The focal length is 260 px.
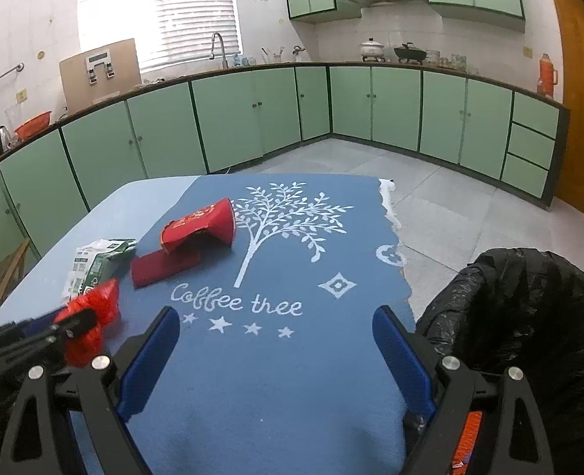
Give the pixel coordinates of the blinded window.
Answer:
(159,18)

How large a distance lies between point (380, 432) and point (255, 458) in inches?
3.03

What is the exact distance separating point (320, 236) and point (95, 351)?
9.82 inches

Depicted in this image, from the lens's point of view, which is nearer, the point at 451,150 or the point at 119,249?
the point at 119,249

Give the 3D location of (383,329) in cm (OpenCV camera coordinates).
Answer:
(3.9, 3.9, 10.0)

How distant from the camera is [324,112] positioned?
222.9 centimetres

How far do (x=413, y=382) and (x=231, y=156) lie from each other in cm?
187.5

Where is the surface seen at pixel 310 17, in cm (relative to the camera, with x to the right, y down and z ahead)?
(23.0, -229.0, 198.7)

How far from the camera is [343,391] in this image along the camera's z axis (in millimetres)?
147

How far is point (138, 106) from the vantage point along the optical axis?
117.7cm

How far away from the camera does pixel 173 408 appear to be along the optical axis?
14.0 centimetres

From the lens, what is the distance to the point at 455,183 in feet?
4.911

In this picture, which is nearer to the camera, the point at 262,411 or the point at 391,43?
the point at 262,411

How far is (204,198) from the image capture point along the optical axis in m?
0.393

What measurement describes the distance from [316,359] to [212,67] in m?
2.347

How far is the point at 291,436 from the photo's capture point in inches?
4.90

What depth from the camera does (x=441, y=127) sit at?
1.583 m

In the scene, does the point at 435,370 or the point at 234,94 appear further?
the point at 234,94
